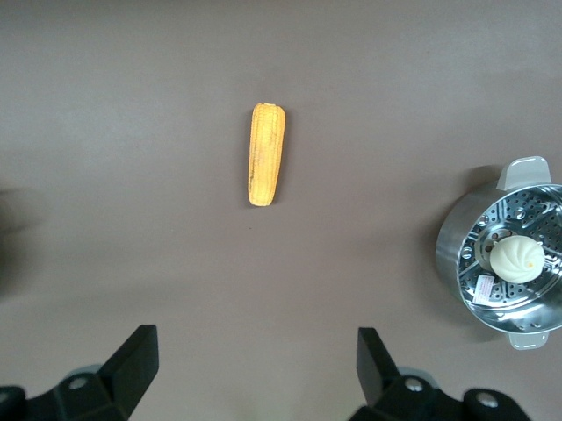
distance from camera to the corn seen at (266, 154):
0.508 metres
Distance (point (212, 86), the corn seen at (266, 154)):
0.142 metres
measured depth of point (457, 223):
0.536 metres
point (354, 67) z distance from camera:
0.524 metres
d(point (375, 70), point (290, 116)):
0.149 metres
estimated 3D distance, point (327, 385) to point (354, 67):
0.569 metres
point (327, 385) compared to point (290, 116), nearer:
point (290, 116)
